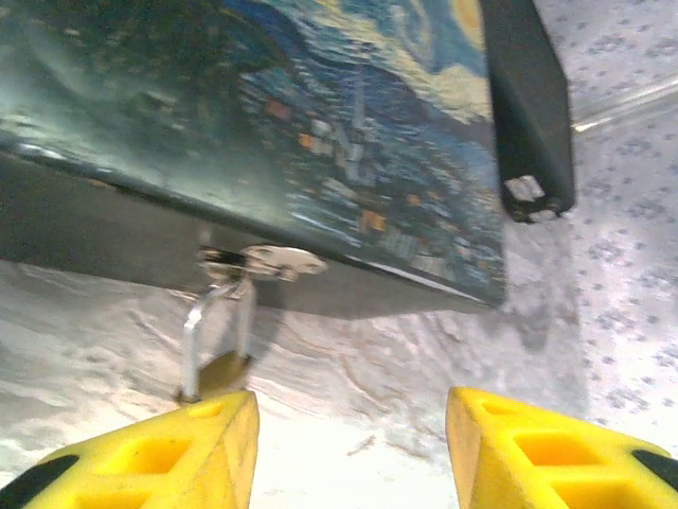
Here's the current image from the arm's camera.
Depth to the hasp at (x=264, y=257), please.
Answer: 0.099 m.
Estimate the distance from the camera to the painted box at (x=318, y=127).
Answer: 0.109 m.
How far is the padlock at (x=220, y=366) located from the painted box at (x=318, y=127)?
Answer: 0.089 m.
Depth of the padlock at (x=220, y=366) from the viewer?
Answer: 0.145 m.
the depth at the surface at (x=451, y=235)?
Answer: 0.153 m.
For this image, determine the depth of the surface at (x=471, y=487).
Answer: 0.076 m.
Is distance camera to the surface at (x=346, y=75) smaller than 0.3 m?
Answer: Yes.
